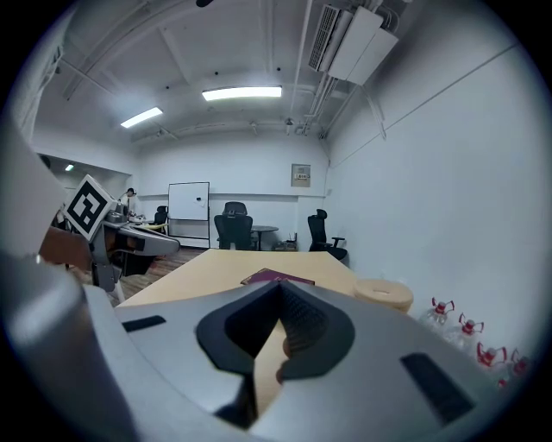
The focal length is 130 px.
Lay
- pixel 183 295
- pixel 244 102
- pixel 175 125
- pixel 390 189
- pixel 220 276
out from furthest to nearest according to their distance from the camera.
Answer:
pixel 175 125 → pixel 244 102 → pixel 390 189 → pixel 220 276 → pixel 183 295

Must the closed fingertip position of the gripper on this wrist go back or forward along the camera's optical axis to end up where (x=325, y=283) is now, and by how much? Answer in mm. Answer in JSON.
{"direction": "forward", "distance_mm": 452}

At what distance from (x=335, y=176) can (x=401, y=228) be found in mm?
1869

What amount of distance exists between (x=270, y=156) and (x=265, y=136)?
54.6 centimetres

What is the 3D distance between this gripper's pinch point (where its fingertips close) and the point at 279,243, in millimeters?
2819

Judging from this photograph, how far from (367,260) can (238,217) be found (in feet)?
6.006

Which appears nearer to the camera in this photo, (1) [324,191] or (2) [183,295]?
(2) [183,295]

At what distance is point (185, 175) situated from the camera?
2.851 metres

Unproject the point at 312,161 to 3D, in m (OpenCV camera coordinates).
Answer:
(0.777, -1.357, 2.928)

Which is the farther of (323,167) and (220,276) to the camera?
(323,167)

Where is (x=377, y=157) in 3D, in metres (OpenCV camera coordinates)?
(1.250, -0.772, 1.356)

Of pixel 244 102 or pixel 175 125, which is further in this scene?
pixel 175 125

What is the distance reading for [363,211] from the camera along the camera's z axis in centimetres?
170.5

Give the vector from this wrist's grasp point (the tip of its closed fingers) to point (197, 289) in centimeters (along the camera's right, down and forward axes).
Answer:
(-33.2, 24.5, 33.6)

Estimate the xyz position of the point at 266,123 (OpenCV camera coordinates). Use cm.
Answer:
(-29.3, -204.9, 247.7)

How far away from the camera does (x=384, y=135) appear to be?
1.166 m

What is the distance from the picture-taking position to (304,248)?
3038 mm

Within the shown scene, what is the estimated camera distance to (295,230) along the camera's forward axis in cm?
305.5

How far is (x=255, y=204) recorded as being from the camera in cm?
300.7

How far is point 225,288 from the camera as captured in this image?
0.481 meters

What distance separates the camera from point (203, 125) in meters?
2.362

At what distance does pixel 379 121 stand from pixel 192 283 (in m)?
2.342

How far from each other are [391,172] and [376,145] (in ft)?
1.540

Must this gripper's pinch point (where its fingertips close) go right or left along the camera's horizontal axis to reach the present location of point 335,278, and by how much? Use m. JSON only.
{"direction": "right", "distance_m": 0.287}

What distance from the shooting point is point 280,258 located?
89.4 cm

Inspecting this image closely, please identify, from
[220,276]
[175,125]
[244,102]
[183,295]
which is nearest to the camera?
[183,295]

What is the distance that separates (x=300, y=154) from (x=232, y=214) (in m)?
2.263
